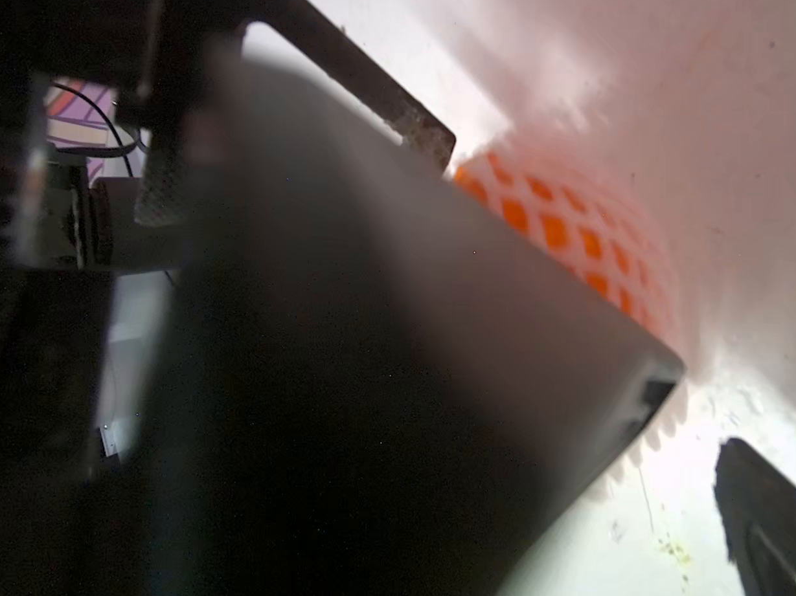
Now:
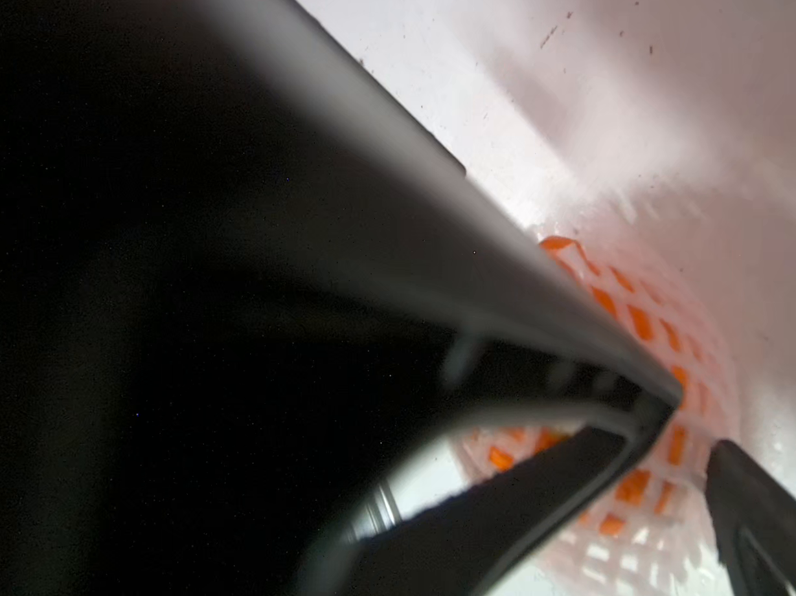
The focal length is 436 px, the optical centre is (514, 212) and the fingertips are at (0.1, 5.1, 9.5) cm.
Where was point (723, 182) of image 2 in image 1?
[668, 76]
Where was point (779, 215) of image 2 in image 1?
[725, 102]
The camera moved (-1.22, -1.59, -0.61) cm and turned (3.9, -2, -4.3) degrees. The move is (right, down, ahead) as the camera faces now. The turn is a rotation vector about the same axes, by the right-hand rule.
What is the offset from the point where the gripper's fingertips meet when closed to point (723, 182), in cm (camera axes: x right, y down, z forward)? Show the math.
In image 1: (668, 76)
Lens distortion: small, but non-square pixels can throw off triangulation
Estimated depth ≈ 13.2 cm
Right of the camera = (x − centre x) × depth ÷ focal length = (723 − 514) × 13.2 ÷ 436 = 6.3 cm
Down from the camera = (y − centre y) × depth ÷ focal length = (182 − 212) × 13.2 ÷ 436 = -0.9 cm
From the fingertips = (right, down, depth) − fingertips = (6.3, -0.9, 13.2) − (0.1, 5.1, 9.5) = (6.2, -6.0, 3.7) cm
Between the fingers? no
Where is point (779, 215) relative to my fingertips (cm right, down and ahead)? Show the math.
In image 1: (725, 102)
Lens distortion: small, but non-square pixels can throw off triangulation
Estimated depth ≈ 12.3 cm
Right of the camera = (x − centre x) × depth ÷ focal length = (779 − 514) × 12.3 ÷ 436 = 7.5 cm
Down from the camera = (y − centre y) × depth ÷ focal length = (215 − 212) × 12.3 ÷ 436 = 0.1 cm
From the fingertips = (right, down, depth) − fingertips = (7.5, 0.1, 12.3) − (0.1, 5.1, 9.5) = (7.4, -5.0, 2.8) cm
Between the fingers? no
